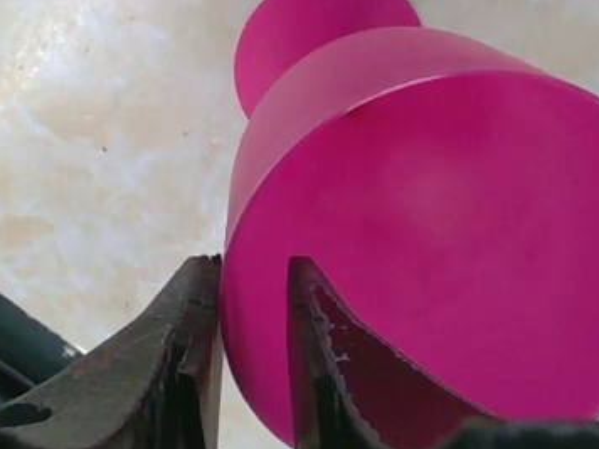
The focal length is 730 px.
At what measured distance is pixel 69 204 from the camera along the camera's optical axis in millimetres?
293

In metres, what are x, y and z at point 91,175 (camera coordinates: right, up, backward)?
(-0.083, 0.020, -0.288)

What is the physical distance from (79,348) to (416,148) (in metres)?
0.21

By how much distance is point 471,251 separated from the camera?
0.17 meters

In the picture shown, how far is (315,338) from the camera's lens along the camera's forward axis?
98 millimetres

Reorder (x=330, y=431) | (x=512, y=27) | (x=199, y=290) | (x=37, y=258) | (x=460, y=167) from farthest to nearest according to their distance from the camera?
(x=37, y=258)
(x=512, y=27)
(x=460, y=167)
(x=199, y=290)
(x=330, y=431)

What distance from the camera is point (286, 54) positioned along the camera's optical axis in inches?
10.14

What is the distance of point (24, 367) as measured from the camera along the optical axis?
0.33m

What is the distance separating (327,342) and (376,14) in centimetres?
18.8

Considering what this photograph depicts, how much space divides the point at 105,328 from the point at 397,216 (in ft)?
0.61

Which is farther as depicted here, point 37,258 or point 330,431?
point 37,258

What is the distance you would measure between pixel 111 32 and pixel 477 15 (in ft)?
0.45

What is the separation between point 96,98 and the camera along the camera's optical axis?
10.81 inches

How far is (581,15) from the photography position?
0.28 meters

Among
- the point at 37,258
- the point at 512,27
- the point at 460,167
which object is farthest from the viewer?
the point at 37,258

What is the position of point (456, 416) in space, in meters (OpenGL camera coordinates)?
(0.016, -0.019, -0.077)

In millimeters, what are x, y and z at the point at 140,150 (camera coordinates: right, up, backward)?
(-63, 30, -285)

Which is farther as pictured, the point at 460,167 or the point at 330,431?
the point at 460,167

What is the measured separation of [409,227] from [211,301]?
0.07 meters

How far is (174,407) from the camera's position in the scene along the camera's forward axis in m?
0.07

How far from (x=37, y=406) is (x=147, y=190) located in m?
0.23

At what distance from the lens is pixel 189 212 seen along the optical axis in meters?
0.30
